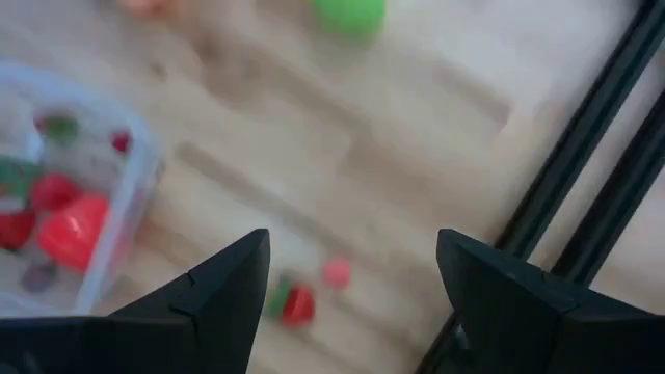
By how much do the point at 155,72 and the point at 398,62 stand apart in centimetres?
21.5

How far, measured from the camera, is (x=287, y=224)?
29.7 centimetres

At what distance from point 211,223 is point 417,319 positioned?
199 millimetres

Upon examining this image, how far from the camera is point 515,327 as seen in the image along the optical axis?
7.1cm

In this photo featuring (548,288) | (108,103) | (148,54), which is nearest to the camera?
(548,288)

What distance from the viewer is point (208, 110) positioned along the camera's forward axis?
0.298m

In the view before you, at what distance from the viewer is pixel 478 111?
297 mm

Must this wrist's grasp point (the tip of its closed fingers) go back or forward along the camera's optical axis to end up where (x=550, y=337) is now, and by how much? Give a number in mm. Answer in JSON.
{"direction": "back", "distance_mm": 47}

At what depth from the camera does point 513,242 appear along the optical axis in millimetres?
279

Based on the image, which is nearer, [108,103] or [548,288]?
[548,288]

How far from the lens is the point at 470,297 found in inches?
3.48

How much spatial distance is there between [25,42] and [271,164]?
245 millimetres

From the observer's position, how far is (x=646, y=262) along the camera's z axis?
292mm

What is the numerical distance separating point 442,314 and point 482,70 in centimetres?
21.8

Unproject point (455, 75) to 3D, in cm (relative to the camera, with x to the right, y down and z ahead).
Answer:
(10.9, -9.8, 29.7)

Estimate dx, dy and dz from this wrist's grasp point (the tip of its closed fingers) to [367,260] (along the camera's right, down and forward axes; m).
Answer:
(0.021, 0.046, 0.188)

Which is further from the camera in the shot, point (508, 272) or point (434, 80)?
point (434, 80)

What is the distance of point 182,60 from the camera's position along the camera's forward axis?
0.298 m

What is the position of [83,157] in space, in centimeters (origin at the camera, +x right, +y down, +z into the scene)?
(-21.9, -2.6, 29.6)

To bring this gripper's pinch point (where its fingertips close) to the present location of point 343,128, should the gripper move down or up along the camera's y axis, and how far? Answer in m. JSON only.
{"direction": "up", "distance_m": 0.070}

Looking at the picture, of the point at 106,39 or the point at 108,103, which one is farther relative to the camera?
the point at 106,39

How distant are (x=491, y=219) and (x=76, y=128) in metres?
0.376

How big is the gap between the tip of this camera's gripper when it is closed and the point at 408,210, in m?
0.196

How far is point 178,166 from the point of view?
11.71 inches

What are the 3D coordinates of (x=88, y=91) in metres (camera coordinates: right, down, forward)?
(-0.216, -0.084, 0.298)

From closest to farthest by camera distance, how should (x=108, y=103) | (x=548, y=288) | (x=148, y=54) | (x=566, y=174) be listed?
(x=548, y=288)
(x=108, y=103)
(x=566, y=174)
(x=148, y=54)

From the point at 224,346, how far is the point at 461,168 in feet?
0.884
